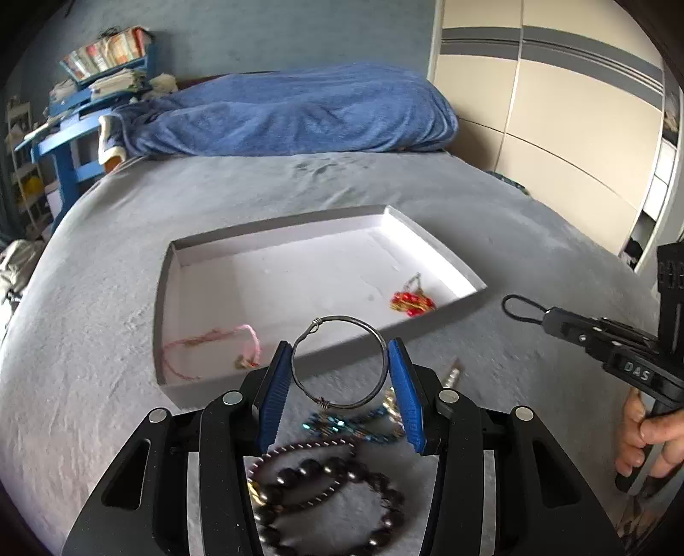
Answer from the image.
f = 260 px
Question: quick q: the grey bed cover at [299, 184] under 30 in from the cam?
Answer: yes

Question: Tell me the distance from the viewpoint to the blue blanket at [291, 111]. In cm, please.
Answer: about 75.1 cm

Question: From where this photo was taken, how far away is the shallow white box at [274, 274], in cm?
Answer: about 27.3 cm

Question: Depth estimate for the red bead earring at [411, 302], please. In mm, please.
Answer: about 240 mm

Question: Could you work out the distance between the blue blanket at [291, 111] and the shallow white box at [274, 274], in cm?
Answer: about 75.3 cm

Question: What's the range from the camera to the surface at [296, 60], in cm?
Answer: about 117.9 cm

